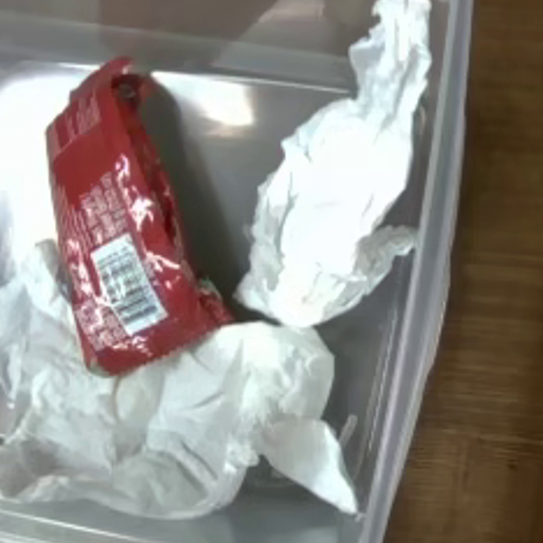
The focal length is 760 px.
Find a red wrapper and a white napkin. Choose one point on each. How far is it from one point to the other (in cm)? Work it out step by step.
Red wrapper: at (149, 309), depth ≈ 26.3 cm
White napkin: at (319, 249), depth ≈ 25.5 cm
Gap in the image plane ≈ 6.3 cm
Depth gap = 26.3 - 25.5 = 0.8 cm
Distance = √(gap in the image plane² + depth gap²) = √(6.3² + 0.8²) = 6.4 cm
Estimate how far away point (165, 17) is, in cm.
29.6
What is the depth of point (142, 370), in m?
0.273
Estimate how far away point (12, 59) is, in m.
0.322
